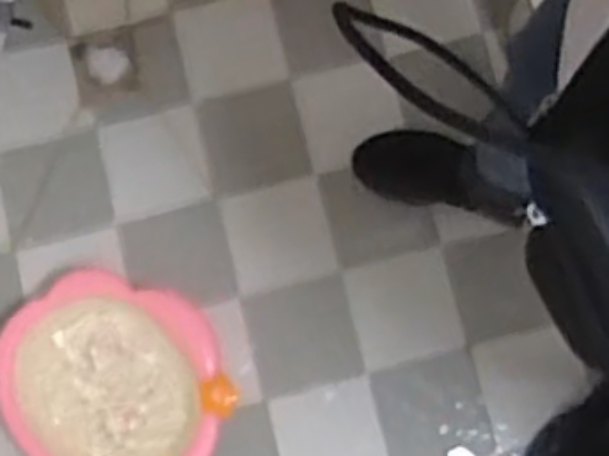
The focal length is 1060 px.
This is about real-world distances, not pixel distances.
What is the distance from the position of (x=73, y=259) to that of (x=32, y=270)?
0.200 feet

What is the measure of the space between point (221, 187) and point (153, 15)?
29.4cm

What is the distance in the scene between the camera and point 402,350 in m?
1.578

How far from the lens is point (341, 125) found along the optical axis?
5.388 ft

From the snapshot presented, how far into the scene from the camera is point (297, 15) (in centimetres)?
166.0

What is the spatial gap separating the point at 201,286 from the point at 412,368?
34.0cm

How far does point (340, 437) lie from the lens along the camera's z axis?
1556 millimetres

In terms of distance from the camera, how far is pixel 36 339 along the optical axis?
155.5cm

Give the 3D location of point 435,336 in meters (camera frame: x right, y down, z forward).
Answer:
(0.195, 0.160, 1.572)

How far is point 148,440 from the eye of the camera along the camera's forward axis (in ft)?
5.066

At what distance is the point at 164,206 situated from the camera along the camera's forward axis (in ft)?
5.373

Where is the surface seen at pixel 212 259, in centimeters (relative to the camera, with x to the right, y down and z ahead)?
(-14.0, 4.8, 161.9)

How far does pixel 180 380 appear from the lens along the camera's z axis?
1580 millimetres

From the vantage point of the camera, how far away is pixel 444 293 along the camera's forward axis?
1574 mm

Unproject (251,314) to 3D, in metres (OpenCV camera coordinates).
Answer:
(-0.080, 0.131, 1.603)

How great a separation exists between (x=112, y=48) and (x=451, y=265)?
2.054 feet

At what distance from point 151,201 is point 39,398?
33.4 cm

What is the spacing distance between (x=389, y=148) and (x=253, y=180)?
0.739ft
